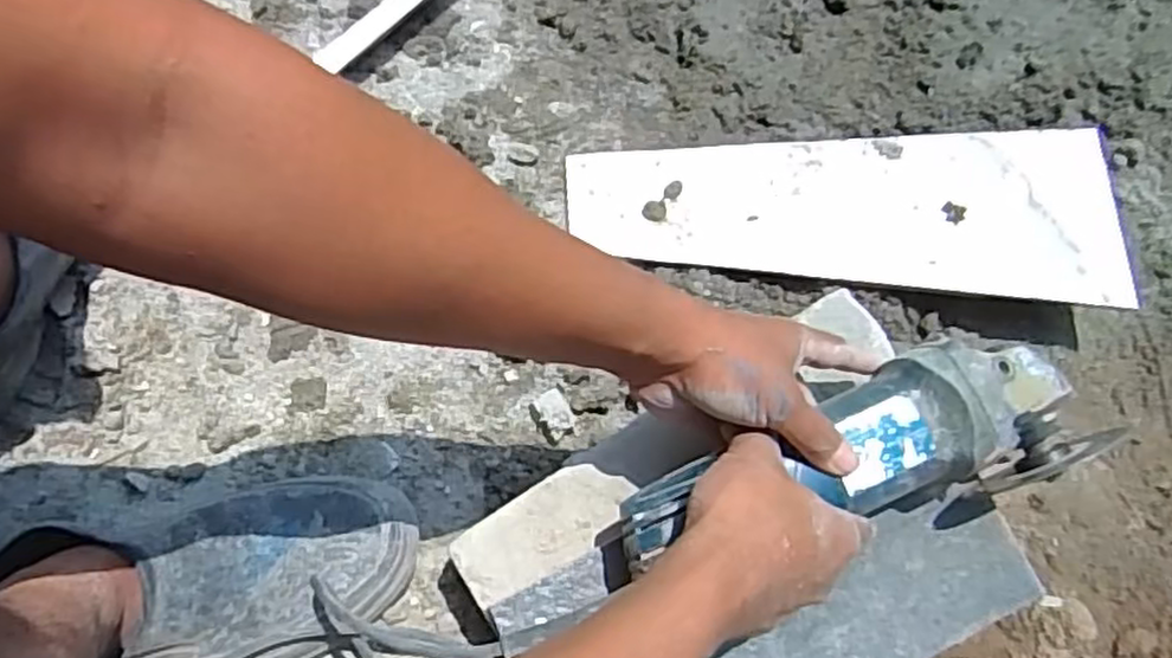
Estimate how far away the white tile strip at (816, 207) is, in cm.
60.5
